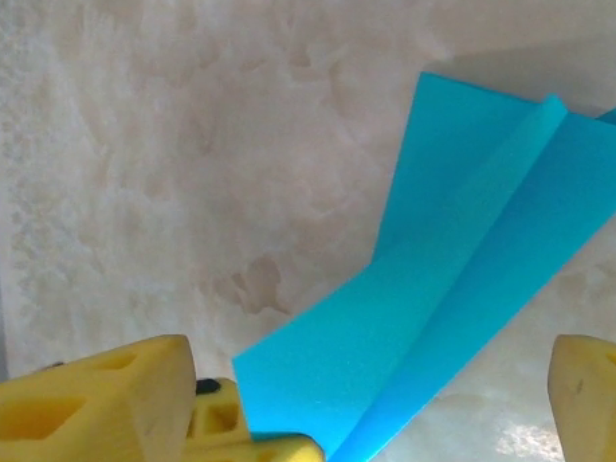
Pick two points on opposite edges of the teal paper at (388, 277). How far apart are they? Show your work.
Actual span: about 12.2 cm
Edge pixels: (249, 422), (559, 101)
Span in the image = sqrt((559 - 249)^2 + (422 - 101)^2) = 446 px
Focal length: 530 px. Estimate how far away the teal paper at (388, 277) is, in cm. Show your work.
Distance = focal length * actual span / span in the image = 530 * 12.2 / 446 = 14.5 cm
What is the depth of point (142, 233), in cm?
33.6
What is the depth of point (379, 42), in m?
0.19
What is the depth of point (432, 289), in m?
0.14
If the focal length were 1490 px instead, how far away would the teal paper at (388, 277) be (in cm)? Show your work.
Distance = focal length * actual span / span in the image = 1490 * 12.2 / 446 = 40.8 cm
